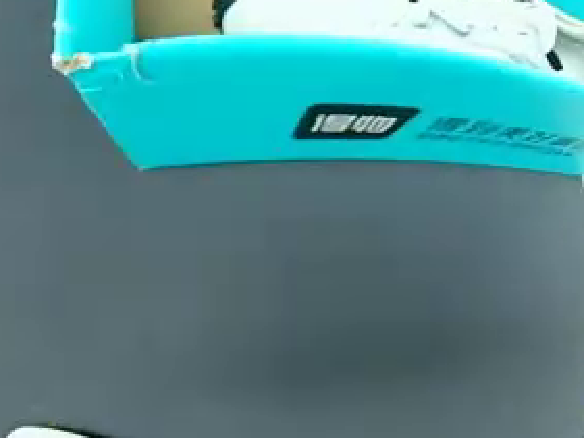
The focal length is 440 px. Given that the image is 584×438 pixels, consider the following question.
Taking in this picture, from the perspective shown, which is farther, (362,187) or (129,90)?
(362,187)

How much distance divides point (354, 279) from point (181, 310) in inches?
4.61

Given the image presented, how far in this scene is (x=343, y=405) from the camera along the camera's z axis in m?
0.283

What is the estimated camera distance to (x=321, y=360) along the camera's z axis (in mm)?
284

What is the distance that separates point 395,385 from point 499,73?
21.7 cm

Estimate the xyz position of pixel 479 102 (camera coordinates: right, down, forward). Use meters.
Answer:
(0.093, -0.058, 0.196)

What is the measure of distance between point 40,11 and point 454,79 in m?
0.298

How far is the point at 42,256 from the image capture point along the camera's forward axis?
0.851 feet

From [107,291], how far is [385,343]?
19.2cm

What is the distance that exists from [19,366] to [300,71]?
258 mm

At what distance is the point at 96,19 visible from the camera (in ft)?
0.535

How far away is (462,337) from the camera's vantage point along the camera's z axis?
30.5 cm

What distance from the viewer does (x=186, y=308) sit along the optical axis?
27.3 cm

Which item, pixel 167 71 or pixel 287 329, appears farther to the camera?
pixel 287 329

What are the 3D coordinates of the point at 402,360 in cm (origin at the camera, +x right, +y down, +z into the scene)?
(8.1, 9.4, 29.4)

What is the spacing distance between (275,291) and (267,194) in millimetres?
64

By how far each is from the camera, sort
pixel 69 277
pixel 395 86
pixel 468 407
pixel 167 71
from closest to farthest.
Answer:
pixel 167 71 < pixel 395 86 < pixel 69 277 < pixel 468 407

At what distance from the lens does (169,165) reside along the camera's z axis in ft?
0.908

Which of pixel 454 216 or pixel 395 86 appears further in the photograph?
pixel 454 216

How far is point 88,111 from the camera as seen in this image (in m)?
0.278

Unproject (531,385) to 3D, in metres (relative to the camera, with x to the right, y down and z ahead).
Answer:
(0.211, 0.121, 0.315)

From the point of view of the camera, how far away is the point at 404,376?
0.293 metres

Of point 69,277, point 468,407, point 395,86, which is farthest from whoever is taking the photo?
point 468,407
